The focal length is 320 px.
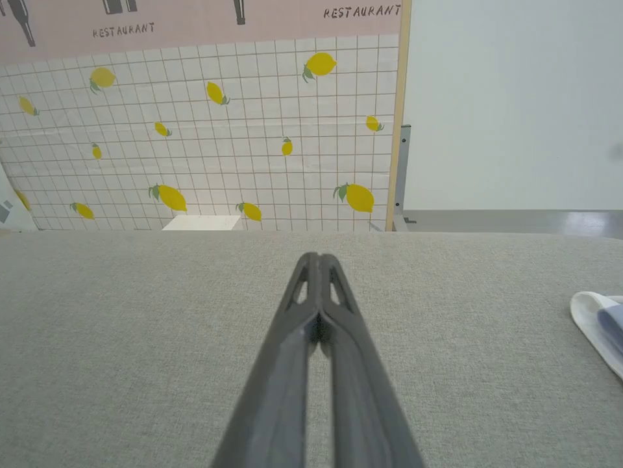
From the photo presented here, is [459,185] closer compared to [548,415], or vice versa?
[548,415]

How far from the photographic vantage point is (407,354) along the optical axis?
25.8 cm

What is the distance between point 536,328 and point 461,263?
108mm

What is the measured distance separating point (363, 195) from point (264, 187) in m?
0.294

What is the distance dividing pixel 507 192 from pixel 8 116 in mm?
1593

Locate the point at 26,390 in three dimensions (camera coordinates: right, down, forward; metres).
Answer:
(-0.227, 0.125, 0.245)

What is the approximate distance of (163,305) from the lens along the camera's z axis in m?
0.323

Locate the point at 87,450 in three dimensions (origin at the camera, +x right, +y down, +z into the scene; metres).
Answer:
(-0.149, 0.144, 0.206)

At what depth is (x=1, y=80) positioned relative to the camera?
880 millimetres

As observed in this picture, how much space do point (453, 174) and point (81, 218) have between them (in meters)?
1.275

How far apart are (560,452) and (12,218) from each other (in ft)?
5.194

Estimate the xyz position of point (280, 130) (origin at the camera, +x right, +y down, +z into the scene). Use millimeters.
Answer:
(-83, -283, 876)

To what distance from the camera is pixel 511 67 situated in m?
0.878

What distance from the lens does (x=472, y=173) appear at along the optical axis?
1.035 meters

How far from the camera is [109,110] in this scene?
2.929 ft

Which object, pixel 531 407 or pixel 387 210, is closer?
pixel 531 407

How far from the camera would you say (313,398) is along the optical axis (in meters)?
0.223

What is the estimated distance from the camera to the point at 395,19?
72.7 cm

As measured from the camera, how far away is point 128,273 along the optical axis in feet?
1.243

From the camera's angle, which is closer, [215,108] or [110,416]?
[110,416]

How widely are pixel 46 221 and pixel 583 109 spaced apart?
5.849ft

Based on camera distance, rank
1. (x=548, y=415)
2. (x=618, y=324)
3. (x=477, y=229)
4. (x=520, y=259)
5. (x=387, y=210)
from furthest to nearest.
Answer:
1. (x=477, y=229)
2. (x=387, y=210)
3. (x=520, y=259)
4. (x=618, y=324)
5. (x=548, y=415)

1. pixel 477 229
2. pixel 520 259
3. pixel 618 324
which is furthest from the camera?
pixel 477 229
